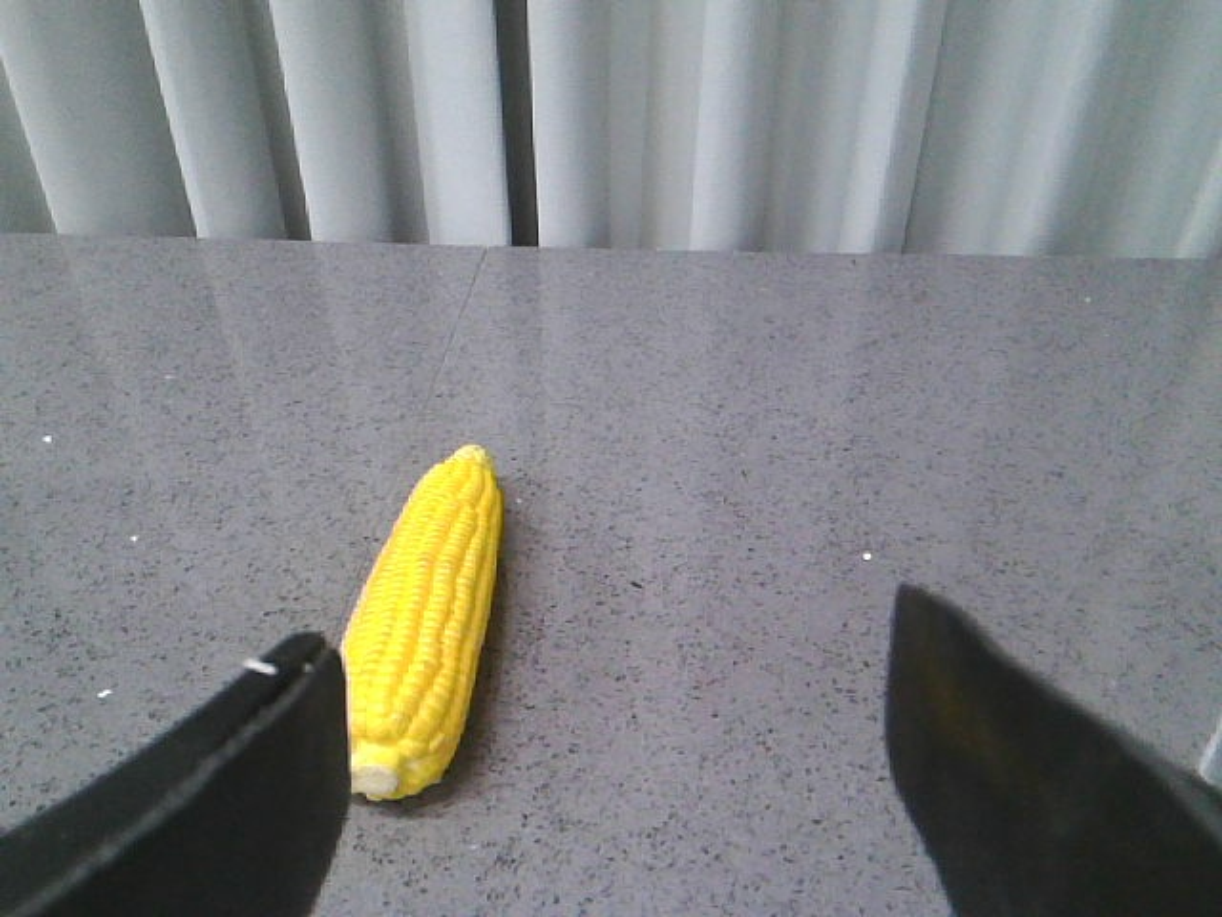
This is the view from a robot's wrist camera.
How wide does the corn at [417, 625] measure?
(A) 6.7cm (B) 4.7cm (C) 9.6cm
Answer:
(B)
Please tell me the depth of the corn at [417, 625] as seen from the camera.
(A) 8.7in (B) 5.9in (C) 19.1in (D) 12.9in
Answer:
(D)
